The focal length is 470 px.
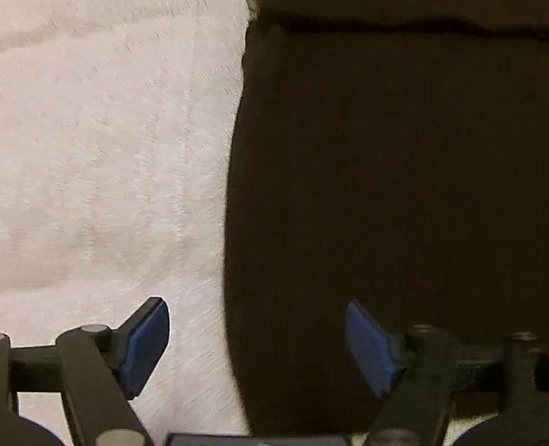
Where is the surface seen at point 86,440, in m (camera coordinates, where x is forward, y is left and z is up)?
(0.063, 0.029, -0.034)

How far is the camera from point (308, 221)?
0.335 m

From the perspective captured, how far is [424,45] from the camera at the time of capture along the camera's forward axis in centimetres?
38.8

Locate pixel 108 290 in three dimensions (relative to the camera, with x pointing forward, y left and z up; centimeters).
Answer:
(32.3, 12.0, -5.0)

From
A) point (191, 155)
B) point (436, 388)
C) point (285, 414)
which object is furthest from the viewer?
point (191, 155)

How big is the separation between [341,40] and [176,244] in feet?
0.747

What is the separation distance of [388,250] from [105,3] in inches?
14.59

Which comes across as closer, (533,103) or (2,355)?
(2,355)

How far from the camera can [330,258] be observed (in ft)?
1.068

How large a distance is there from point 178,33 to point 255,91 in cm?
10.5

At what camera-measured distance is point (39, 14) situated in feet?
1.398

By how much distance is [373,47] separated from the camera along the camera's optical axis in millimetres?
388

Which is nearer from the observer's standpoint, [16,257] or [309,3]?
[16,257]

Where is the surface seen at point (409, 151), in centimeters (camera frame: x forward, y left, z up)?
(35.2, -10.5, 5.5)

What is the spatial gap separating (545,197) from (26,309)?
420 millimetres

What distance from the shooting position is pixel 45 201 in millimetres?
348

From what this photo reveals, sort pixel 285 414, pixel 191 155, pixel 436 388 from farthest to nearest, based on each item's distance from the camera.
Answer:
pixel 191 155
pixel 285 414
pixel 436 388

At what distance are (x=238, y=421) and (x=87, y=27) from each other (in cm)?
38.8

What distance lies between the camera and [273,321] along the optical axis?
31.2 cm

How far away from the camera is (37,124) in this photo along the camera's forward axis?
0.375 metres

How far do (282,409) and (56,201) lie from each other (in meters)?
0.235

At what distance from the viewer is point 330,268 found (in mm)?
323
